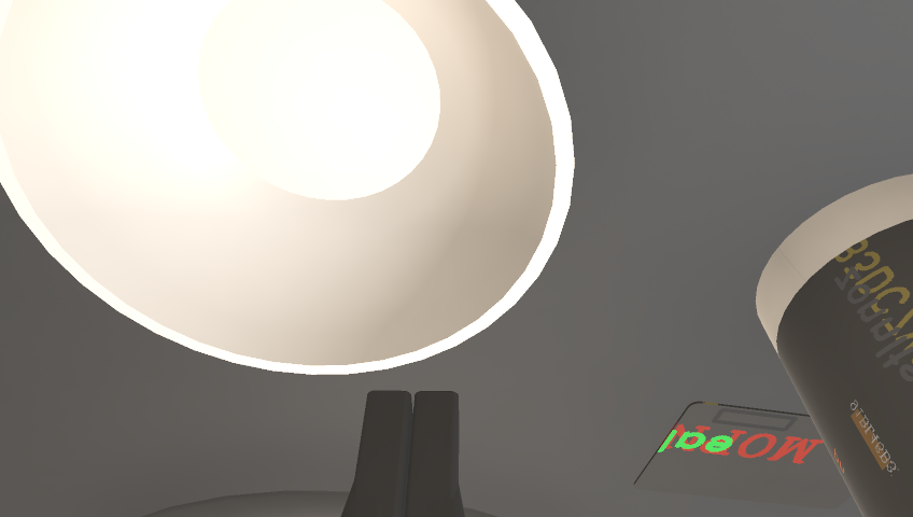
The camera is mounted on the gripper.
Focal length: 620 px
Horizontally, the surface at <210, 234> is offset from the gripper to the left.
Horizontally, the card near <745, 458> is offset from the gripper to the right.
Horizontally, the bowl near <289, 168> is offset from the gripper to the left.
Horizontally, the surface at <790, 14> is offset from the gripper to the right.
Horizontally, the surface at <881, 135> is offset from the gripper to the right.
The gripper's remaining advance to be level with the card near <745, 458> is 5.3 cm.
